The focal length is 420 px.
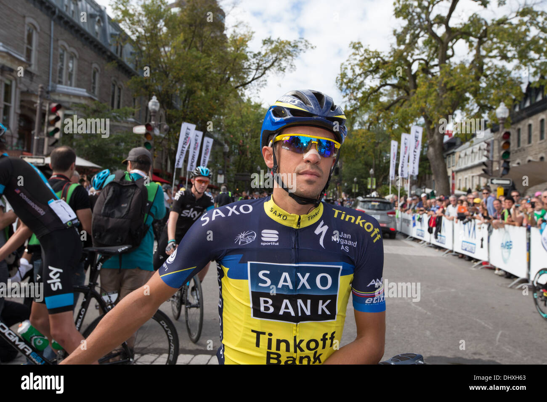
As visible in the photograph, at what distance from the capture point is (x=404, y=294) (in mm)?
7891

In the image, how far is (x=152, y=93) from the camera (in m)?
29.1

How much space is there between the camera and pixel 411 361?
1.59 meters

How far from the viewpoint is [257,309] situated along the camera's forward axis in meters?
1.76

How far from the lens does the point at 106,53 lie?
104 feet

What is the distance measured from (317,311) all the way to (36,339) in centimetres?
268

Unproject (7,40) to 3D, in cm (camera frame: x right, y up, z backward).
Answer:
(-1295, 781, -2064)

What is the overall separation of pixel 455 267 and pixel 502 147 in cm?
489

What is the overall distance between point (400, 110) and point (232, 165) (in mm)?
30252

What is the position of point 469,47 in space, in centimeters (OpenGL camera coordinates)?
(1198, 936, -2588)

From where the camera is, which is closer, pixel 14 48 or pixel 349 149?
pixel 14 48

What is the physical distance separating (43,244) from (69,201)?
1.00 metres

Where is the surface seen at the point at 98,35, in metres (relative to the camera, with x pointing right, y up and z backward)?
(-12.81, 12.10, -31.08)

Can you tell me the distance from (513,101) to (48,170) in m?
25.8

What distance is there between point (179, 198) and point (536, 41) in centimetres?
2512

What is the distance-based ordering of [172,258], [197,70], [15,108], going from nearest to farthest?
[172,258] < [15,108] < [197,70]

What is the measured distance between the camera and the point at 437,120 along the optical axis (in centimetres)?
2469

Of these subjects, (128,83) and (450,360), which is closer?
(450,360)

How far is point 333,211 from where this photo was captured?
1964 mm

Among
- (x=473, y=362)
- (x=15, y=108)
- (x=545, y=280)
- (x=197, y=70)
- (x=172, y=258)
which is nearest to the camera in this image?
(x=172, y=258)

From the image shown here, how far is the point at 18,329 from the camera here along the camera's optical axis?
11.0 ft

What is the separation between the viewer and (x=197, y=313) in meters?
5.03
